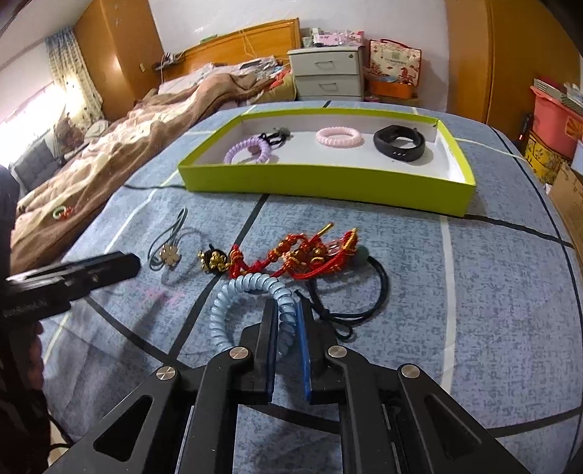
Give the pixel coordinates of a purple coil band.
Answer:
[247, 149]

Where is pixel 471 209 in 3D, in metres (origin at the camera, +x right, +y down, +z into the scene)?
(0.158, -0.026, 0.162)

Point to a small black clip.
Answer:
(277,134)

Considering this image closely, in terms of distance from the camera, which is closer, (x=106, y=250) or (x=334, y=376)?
(x=334, y=376)

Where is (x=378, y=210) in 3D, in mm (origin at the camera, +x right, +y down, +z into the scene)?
(69, -21, 177)

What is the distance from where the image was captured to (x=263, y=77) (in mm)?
1216

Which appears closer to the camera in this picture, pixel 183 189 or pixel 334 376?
pixel 334 376

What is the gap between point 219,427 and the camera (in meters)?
0.04

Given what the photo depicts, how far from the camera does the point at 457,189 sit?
5.63 inches

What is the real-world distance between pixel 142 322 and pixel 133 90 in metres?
2.39

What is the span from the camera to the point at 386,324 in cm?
11.8

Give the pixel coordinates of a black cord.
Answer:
[363,296]

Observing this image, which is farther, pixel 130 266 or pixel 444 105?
pixel 444 105

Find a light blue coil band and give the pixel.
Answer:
(247, 292)

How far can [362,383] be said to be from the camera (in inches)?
2.35

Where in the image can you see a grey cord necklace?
(169, 254)

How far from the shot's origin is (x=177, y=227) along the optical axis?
0.19 metres

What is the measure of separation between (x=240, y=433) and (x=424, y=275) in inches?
5.58

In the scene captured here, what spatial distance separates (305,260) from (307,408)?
0.09 meters

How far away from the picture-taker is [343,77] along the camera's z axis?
108.0 centimetres

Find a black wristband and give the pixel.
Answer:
(399, 144)

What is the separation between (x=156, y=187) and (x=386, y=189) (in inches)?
10.56

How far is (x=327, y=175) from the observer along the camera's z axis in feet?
0.58
